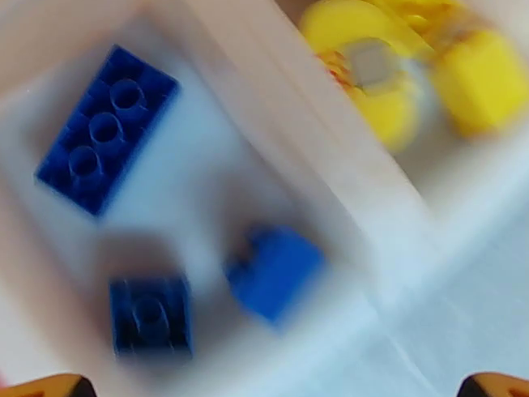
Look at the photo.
From the dark blue lego at (108, 126), which vertical direction in the image leads to the blue brick at (148, 308)? Say up or down.
Answer:
Down
which direction does the blue brick at (148, 308) have to move sideways to be centered in the pic?
Answer:
Right
